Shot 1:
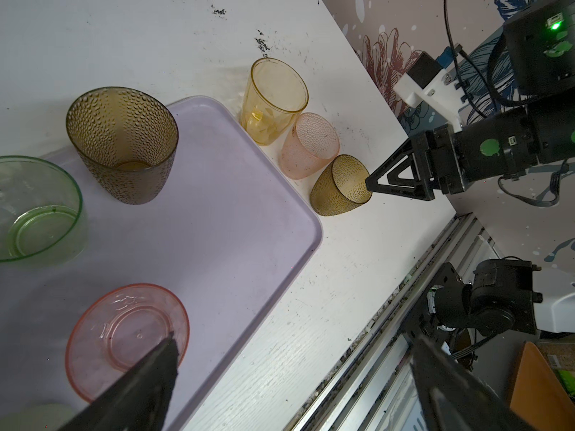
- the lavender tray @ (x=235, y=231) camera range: 0.32 meters
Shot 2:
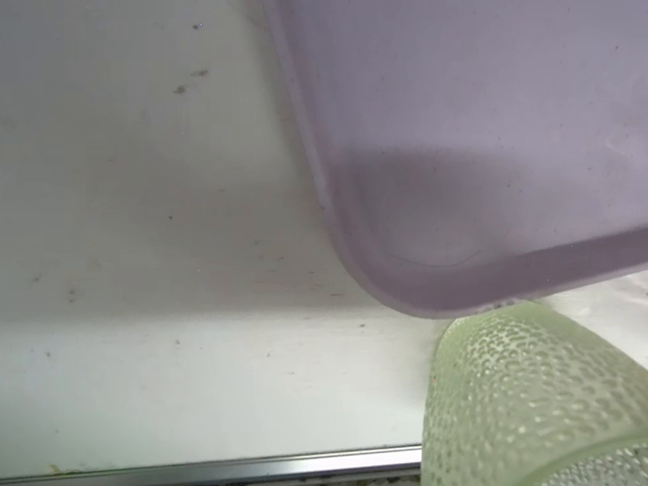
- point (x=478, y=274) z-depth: 0.13 meters
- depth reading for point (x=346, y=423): 0.16 meters
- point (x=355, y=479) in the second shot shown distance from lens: 0.18 meters
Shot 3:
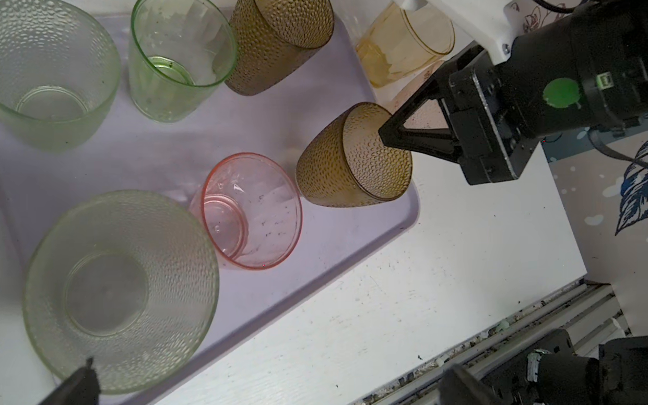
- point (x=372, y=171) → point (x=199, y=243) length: 0.15 meters
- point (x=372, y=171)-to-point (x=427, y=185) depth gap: 0.20 meters
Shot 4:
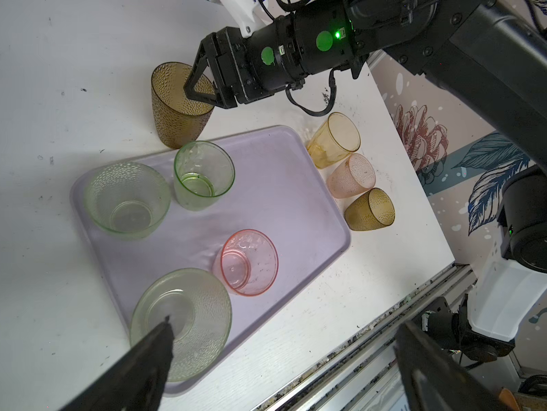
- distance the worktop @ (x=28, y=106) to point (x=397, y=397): 0.68 meters
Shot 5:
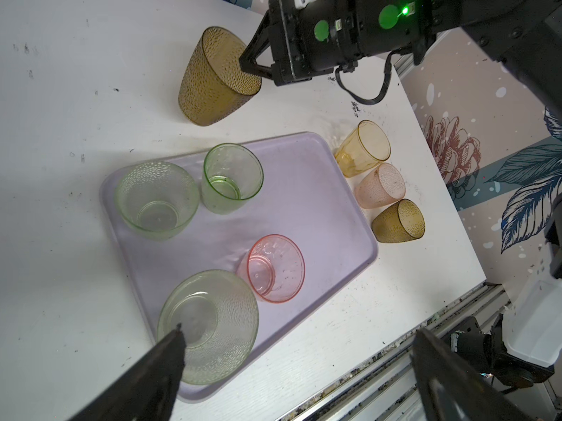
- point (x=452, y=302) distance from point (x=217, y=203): 0.56 meters
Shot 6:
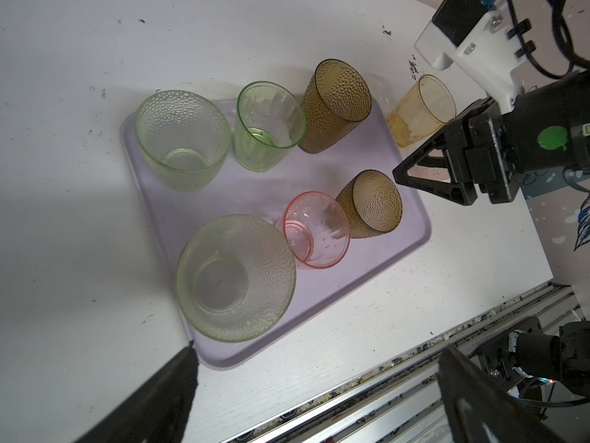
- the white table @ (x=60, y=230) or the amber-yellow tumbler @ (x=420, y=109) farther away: The amber-yellow tumbler
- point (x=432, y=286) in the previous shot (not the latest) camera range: 0.50 meters
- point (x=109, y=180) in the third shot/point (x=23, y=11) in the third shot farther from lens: Point (x=109, y=180) in the third shot
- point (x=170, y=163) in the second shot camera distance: 0.14 meters
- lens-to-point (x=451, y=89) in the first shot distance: 0.26 meters
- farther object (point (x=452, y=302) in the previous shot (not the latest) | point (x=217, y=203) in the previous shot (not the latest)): Point (x=452, y=302) in the previous shot (not the latest)
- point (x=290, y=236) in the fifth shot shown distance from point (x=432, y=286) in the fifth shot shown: 0.36 meters
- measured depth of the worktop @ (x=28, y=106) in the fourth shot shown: 0.30 meters
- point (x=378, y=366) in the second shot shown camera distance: 0.15 meters
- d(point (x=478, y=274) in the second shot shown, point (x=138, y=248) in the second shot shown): 0.10 meters
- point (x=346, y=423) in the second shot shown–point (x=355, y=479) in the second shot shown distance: 0.04 meters
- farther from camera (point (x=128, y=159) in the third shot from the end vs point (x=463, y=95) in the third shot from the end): Point (x=128, y=159) in the third shot from the end
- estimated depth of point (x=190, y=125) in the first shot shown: 0.34 meters
